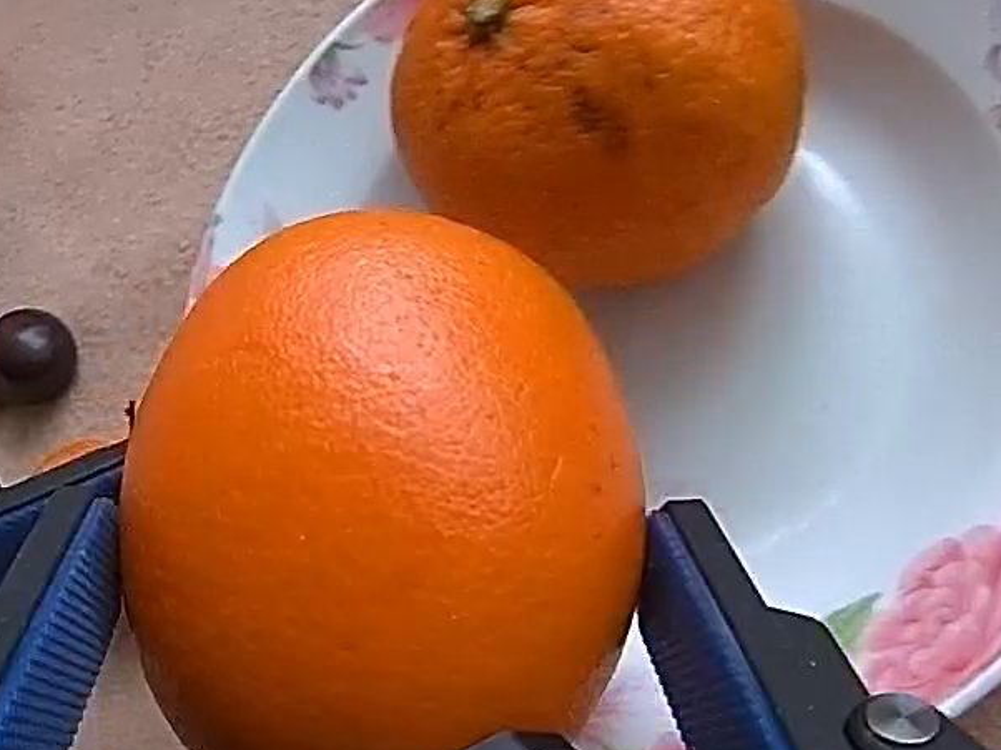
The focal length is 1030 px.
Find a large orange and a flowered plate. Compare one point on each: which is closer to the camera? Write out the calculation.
Large orange: at (384, 466), depth ≈ 9.8 cm
Flowered plate: at (912, 391), depth ≈ 15.1 cm
Compare the depths: 9.8 < 15.1
Closer to the camera: large orange
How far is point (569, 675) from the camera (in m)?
0.101
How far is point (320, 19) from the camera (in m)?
0.273
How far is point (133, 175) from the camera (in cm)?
28.3
